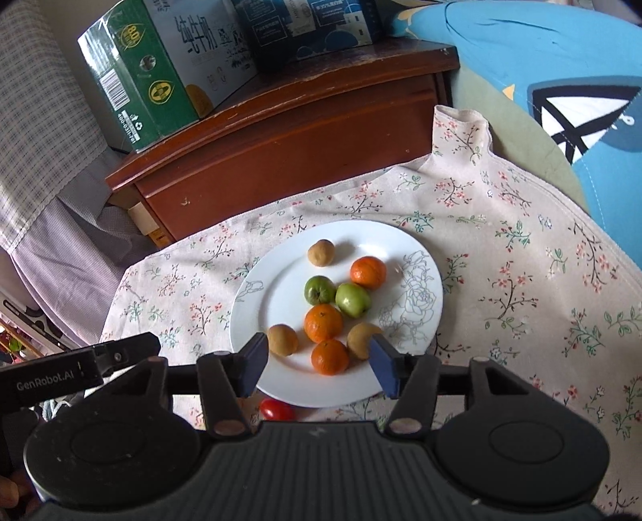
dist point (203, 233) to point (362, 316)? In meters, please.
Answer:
0.290m
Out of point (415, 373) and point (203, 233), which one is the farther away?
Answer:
That would be point (203, 233).
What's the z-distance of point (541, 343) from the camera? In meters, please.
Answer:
Close to 0.181m.
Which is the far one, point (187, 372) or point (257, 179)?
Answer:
Looks like point (257, 179).
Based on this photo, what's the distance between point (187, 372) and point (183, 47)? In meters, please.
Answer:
Around 0.370m.
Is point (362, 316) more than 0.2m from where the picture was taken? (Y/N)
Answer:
Y.
